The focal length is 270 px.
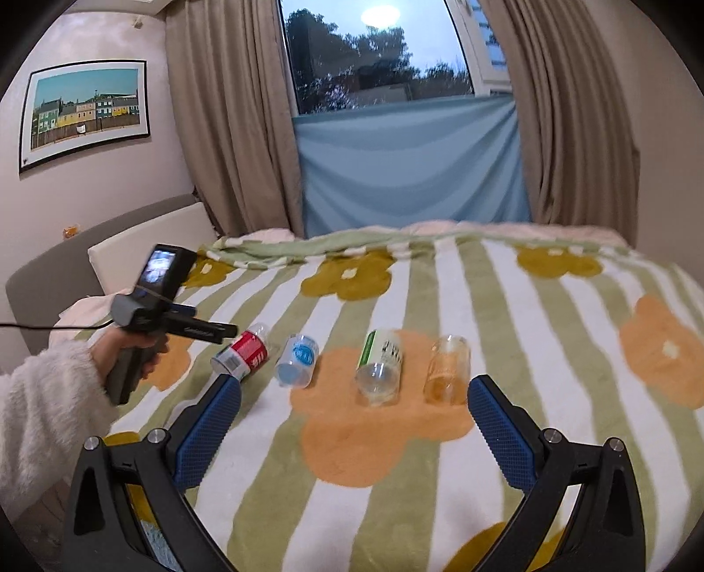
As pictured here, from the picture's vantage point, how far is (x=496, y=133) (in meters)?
0.895

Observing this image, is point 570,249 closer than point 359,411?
No

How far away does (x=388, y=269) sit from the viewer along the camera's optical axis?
0.695 m

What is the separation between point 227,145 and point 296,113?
14.41 inches

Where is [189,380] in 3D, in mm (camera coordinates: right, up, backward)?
(-320, -158, -447)

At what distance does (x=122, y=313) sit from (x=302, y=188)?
112.6cm

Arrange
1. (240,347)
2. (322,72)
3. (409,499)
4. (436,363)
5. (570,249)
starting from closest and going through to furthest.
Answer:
(409,499) < (436,363) < (240,347) < (570,249) < (322,72)

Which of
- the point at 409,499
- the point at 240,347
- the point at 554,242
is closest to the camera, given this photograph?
the point at 409,499

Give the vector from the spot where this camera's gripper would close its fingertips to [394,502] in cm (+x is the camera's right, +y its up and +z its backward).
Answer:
(4.1, -16.9, -8.8)

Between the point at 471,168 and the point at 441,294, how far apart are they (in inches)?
31.33

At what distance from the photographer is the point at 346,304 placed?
60.3 cm

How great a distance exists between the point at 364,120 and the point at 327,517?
1.309 m

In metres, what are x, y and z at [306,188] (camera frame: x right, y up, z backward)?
(-0.223, 0.546, -1.220)

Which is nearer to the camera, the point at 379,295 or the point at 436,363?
the point at 436,363

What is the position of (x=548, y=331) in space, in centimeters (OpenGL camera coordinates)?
(33.6, -5.3, -37.3)

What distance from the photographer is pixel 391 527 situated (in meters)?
0.190

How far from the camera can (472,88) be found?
841 millimetres

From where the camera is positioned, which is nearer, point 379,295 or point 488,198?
point 379,295

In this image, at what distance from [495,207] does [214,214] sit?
133.3 cm

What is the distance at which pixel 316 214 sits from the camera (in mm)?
1277

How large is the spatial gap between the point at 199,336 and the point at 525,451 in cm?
32.7

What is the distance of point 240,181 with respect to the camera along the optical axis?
1.040 metres

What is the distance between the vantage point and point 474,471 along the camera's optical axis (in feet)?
0.730

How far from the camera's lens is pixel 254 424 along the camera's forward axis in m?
0.341

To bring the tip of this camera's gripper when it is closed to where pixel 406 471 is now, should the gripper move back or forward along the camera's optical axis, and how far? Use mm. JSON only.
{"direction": "forward", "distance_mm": 120}

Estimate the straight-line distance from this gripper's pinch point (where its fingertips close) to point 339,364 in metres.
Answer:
0.325

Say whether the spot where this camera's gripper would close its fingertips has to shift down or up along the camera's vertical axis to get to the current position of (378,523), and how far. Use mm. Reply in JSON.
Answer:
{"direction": "down", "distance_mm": 181}
